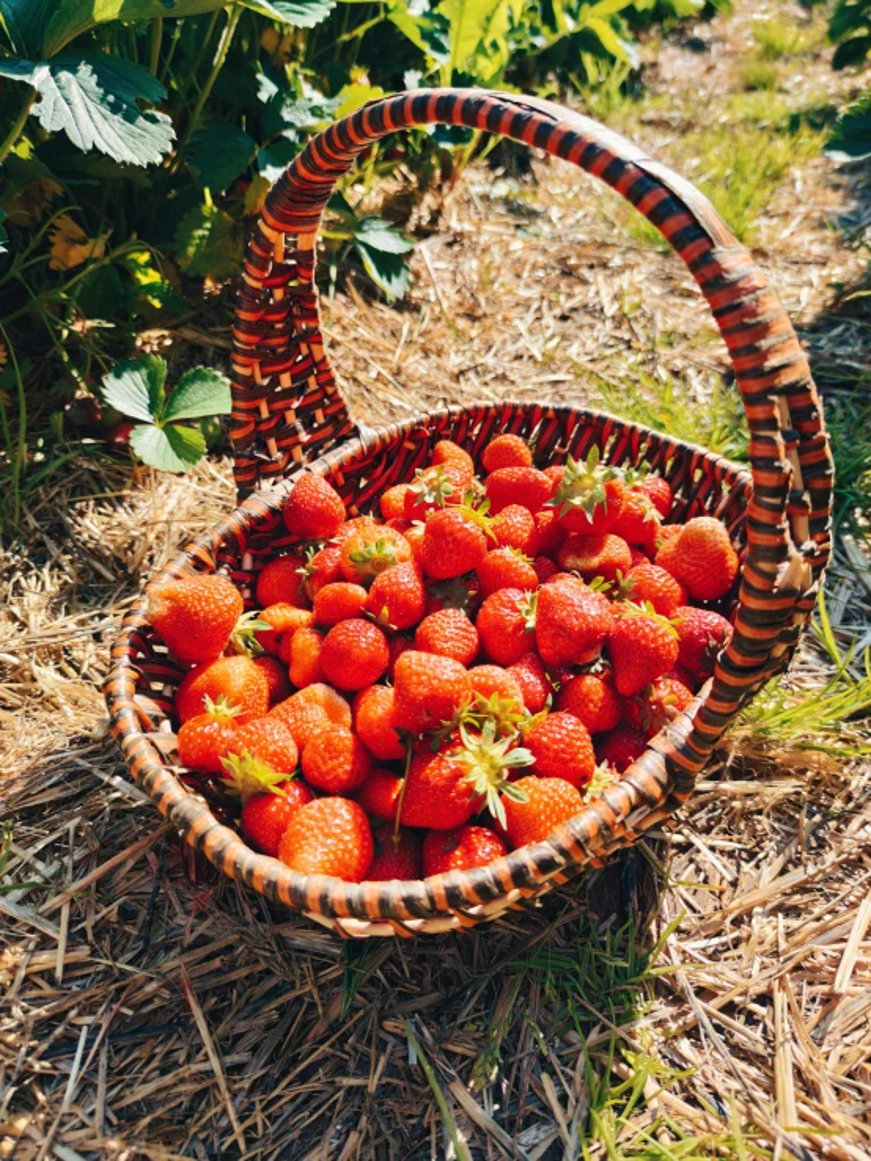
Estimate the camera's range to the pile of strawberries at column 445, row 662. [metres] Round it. About 0.55 m.
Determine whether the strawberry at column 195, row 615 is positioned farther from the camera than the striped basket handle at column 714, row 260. Yes
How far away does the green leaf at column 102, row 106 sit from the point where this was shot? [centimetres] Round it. Close to 63 cm.
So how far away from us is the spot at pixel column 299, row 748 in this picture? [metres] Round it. Roughly 0.57 m from the viewpoint.
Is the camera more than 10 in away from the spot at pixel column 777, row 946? Yes
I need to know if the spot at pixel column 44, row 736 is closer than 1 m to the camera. Yes
